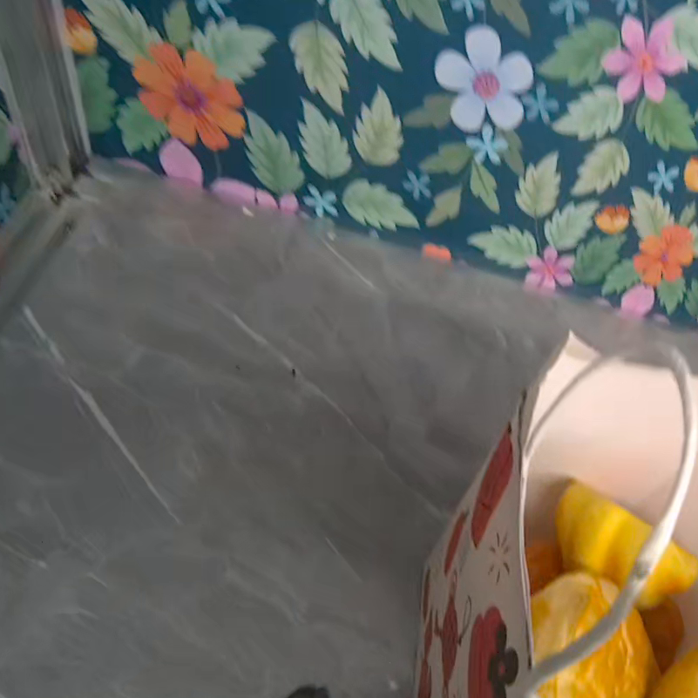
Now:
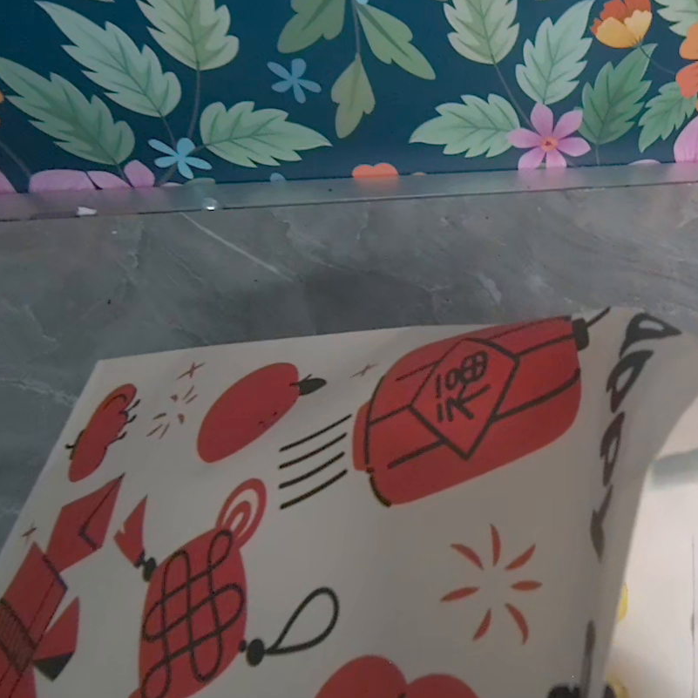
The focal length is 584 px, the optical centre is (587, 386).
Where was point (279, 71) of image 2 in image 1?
[411, 178]
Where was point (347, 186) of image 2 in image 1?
[416, 253]
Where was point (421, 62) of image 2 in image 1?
[494, 201]
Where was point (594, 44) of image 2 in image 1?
[593, 225]
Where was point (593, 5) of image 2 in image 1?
[599, 206]
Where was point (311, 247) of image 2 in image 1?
[394, 279]
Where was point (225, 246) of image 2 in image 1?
[340, 261]
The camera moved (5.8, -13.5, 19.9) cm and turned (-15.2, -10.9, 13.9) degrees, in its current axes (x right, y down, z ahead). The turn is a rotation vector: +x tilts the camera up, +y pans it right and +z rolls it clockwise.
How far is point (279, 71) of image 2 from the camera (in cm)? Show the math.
Same point in image 1: (411, 178)
Lens distortion: small, but non-square pixels can throw off triangulation
Depth ~ 36.1 cm
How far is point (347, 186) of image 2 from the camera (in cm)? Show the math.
Same point in image 1: (416, 253)
Lens distortion: small, but non-square pixels can throw off triangulation
Depth ~ 41.2 cm
